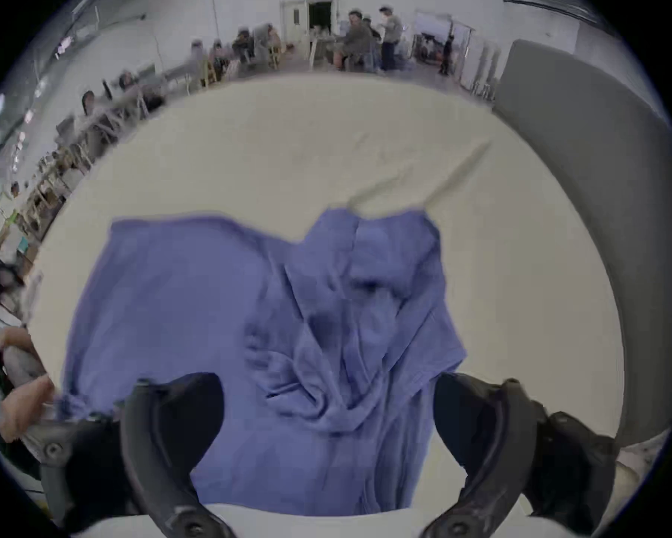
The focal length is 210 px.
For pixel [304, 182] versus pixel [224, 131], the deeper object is pixel [224, 131].
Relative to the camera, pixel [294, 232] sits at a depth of 252 mm.
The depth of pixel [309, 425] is 148 mm.
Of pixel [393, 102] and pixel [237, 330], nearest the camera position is pixel [237, 330].
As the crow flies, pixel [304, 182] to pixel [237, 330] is 226 mm.
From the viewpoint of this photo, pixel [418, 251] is 212 mm away.
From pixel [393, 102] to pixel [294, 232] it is 629 mm.
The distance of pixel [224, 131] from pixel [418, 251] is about 537 mm.
